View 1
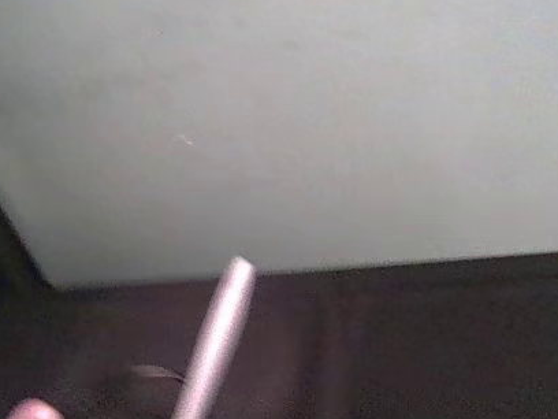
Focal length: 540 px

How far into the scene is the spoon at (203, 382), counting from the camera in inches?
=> 9.5 in
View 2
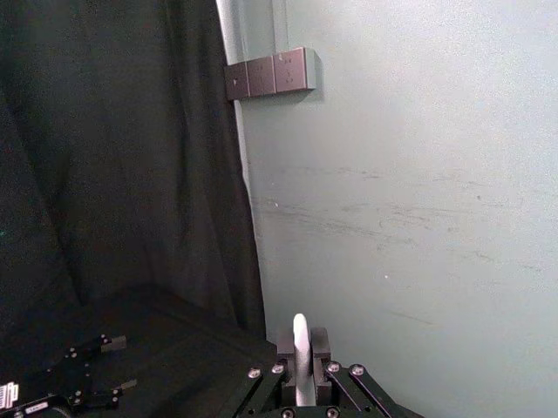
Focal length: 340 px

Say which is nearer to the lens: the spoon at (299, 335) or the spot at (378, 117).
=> The spoon at (299, 335)
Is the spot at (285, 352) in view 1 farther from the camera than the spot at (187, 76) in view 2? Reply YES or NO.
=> NO
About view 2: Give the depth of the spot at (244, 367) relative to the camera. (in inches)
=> 23.8 in
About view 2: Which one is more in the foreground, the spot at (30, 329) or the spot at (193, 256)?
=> The spot at (30, 329)
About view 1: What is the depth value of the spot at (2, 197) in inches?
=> 38.0 in
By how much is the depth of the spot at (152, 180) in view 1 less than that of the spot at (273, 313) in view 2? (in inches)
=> 9.2 in
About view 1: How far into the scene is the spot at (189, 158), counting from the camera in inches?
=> 33.0 in
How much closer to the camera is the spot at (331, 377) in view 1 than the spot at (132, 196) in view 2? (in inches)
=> 19.7 in
